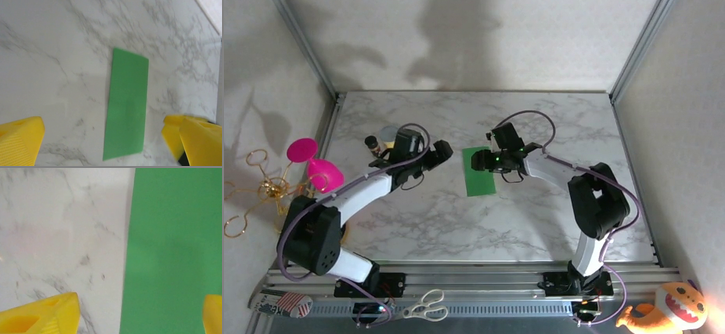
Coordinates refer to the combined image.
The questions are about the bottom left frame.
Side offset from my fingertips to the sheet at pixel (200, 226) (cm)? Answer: 4.2 to the right
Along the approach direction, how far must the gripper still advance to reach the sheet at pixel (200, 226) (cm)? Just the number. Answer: 7.0
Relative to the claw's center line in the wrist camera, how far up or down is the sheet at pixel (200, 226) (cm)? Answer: 0.5 up
